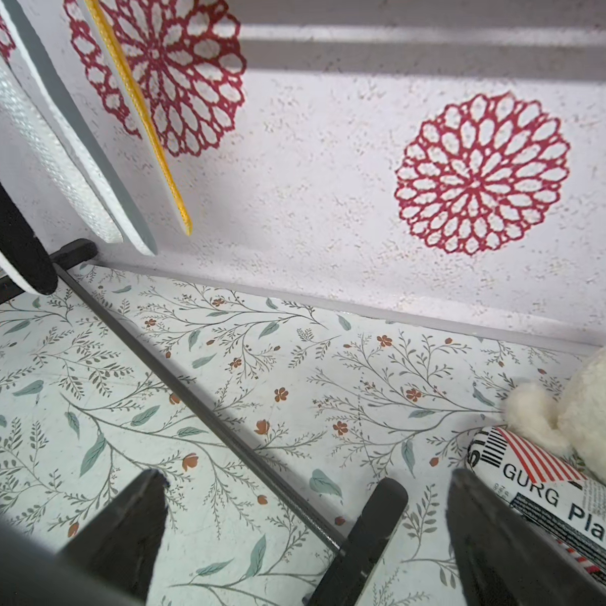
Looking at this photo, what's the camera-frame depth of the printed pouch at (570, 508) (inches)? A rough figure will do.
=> Roughly 10 in.
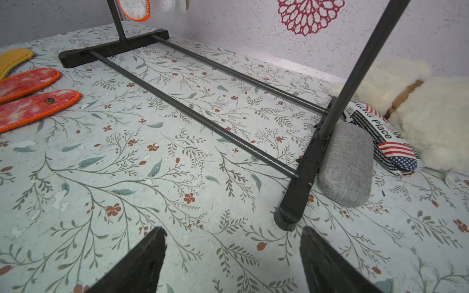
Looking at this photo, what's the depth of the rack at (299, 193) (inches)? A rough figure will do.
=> Roughly 8 in.
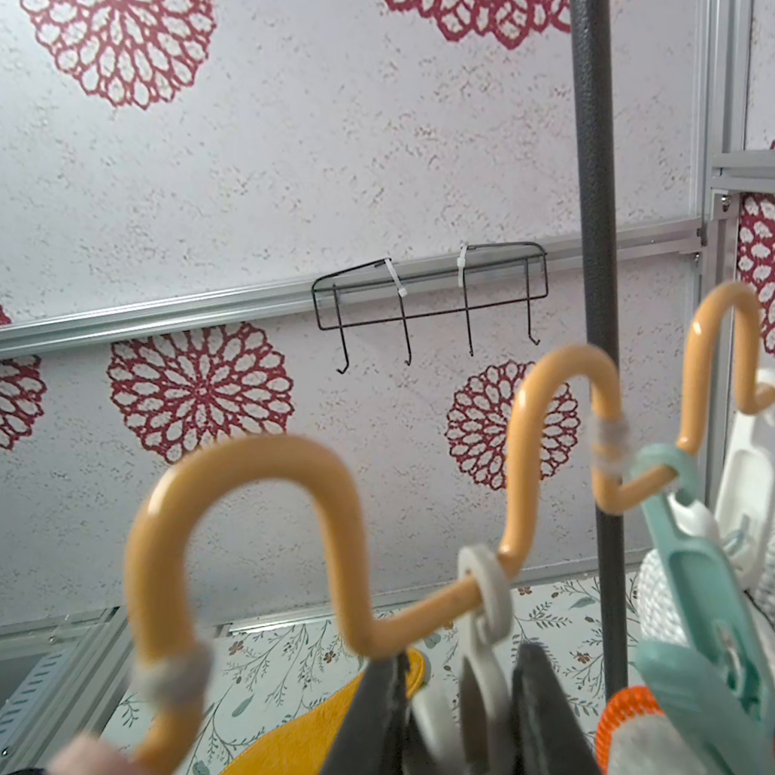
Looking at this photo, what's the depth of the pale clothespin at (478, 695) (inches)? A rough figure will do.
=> Roughly 3 in.
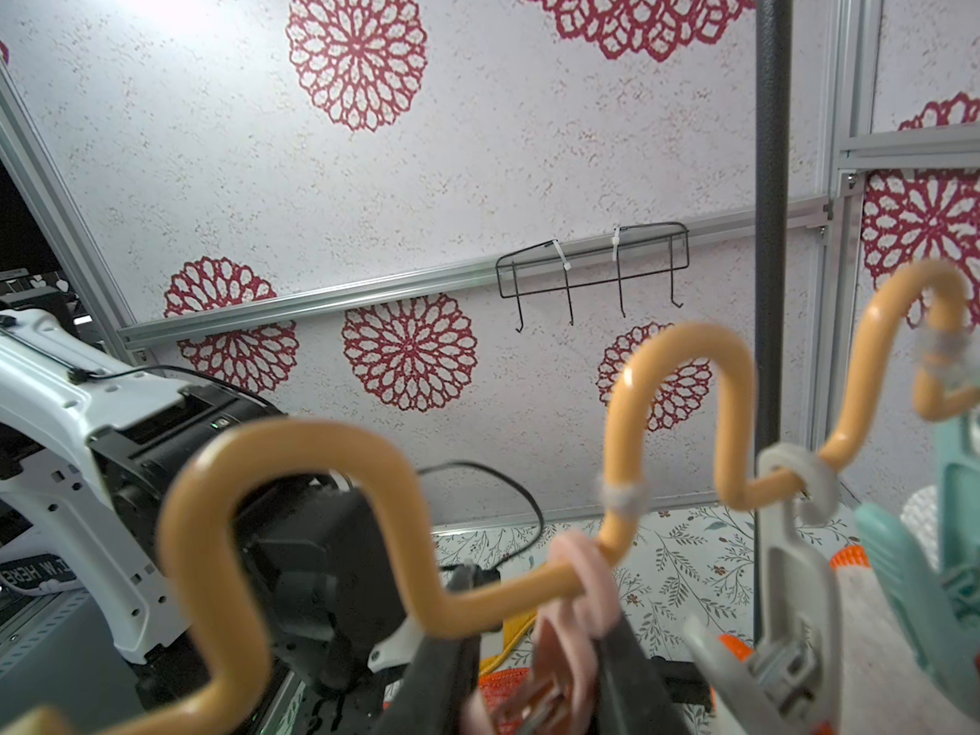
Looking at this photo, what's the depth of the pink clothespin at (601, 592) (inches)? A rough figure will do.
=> Roughly 3 in.
